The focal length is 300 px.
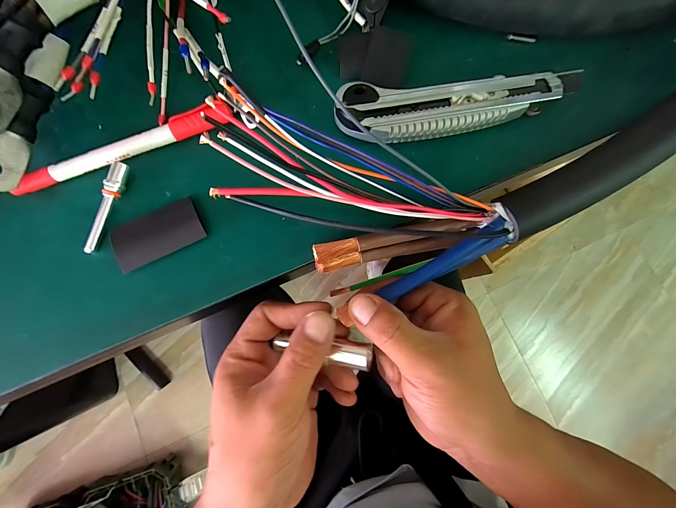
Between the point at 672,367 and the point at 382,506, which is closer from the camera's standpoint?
the point at 382,506

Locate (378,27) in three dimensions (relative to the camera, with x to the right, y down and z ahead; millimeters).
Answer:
(28, -159, 207)

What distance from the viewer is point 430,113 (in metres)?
0.189

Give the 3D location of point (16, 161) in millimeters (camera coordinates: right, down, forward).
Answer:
(-188, -54, 172)

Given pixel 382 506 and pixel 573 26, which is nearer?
pixel 573 26

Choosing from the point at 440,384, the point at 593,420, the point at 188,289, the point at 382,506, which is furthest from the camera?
the point at 593,420

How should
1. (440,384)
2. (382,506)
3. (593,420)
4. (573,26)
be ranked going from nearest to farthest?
(440,384) < (573,26) < (382,506) < (593,420)

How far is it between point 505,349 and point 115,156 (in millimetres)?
1151

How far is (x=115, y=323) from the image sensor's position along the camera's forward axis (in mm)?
178

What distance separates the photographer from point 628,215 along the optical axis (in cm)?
107.2

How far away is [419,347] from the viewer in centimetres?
16.3

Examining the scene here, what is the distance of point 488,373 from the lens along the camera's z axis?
0.551ft

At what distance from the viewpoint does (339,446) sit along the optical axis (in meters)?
0.367

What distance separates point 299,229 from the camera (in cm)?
19.0

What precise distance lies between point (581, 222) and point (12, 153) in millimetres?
1358

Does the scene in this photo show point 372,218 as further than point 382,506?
No

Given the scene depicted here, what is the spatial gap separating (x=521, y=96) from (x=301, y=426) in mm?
248

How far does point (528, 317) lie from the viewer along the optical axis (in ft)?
3.344

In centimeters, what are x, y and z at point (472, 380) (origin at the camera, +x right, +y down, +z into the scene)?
(7.3, 6.9, 16.1)

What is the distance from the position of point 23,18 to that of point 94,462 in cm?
119.4

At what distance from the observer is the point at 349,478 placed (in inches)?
13.42

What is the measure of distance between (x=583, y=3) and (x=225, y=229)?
284 mm

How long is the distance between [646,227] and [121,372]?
185.7 cm
